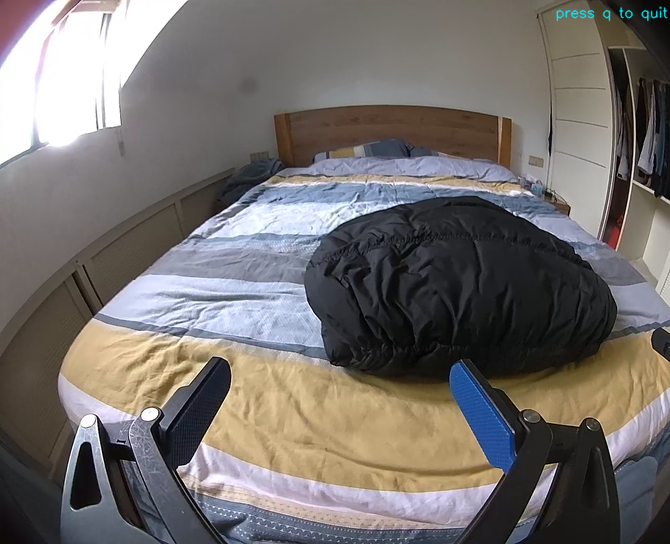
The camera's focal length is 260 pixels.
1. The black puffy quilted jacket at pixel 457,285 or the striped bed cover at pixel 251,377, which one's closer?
The black puffy quilted jacket, by the look of it.
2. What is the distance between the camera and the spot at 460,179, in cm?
Its depth is about 134.6 cm.
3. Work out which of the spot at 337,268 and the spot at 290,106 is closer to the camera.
The spot at 337,268, it seems.
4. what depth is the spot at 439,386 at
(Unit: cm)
30.1 cm or so.
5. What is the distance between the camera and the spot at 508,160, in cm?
Around 154.1 cm.
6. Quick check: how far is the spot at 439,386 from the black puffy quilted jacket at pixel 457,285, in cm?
Around 13.3 cm.
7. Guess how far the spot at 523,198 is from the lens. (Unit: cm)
It's about 105.2 cm away.
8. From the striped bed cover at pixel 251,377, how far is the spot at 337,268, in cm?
They're about 19.5 cm apart.
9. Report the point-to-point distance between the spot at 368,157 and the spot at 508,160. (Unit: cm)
It's about 114.4 cm.
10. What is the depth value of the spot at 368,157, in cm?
Depth: 155.4 cm.
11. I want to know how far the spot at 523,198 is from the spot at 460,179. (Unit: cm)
Roughly 41.8 cm in a straight line.
